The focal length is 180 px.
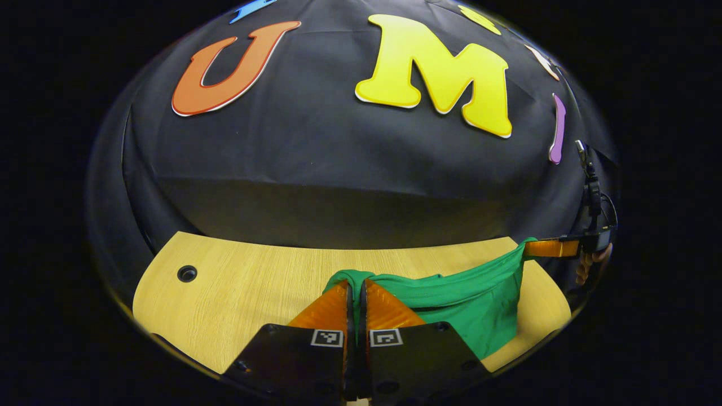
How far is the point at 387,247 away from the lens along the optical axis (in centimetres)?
40.8

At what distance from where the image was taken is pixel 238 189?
0.275m

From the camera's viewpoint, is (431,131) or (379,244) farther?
(379,244)

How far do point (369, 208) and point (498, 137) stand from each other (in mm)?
336

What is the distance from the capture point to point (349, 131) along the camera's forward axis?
0.256 metres

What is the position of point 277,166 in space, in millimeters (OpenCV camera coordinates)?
(-133, -72, 269)

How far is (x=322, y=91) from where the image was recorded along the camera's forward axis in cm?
21.4

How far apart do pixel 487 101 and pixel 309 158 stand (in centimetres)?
37.5

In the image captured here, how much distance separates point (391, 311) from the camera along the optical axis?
0.093 m

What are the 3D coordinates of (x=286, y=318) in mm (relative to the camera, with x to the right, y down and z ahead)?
(-109, 194, 206)

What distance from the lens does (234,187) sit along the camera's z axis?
0.271m

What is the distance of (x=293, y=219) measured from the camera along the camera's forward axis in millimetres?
334

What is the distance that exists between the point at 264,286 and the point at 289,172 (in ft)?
0.750

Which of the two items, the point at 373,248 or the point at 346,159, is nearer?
the point at 346,159

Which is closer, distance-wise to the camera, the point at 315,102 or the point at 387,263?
the point at 315,102

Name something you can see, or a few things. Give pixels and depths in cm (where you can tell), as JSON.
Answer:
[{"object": "shirt", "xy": [474, 307]}, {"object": "table", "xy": [247, 288], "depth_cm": 24.0}]

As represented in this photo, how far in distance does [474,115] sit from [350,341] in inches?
15.79

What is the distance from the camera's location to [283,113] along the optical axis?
0.730ft
